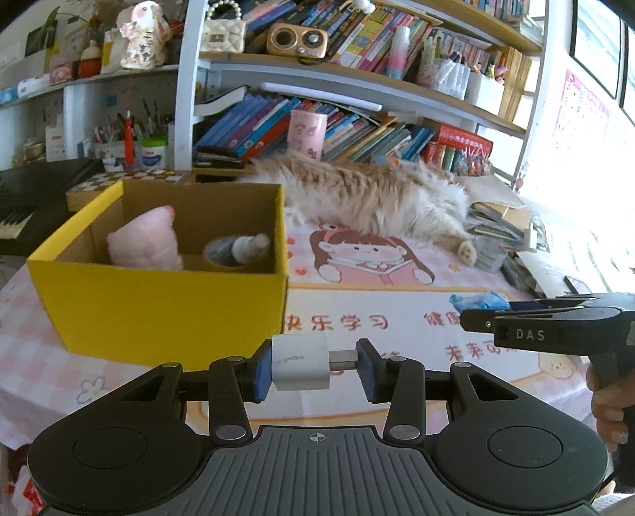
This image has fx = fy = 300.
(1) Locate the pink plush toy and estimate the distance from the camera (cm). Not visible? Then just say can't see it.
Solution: (145, 244), 25.9cm
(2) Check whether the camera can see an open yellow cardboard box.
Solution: yep
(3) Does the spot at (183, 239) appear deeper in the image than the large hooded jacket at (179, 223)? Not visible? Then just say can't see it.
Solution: can't see it
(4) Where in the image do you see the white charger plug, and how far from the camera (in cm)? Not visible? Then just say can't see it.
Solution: (300, 361), 11.9cm
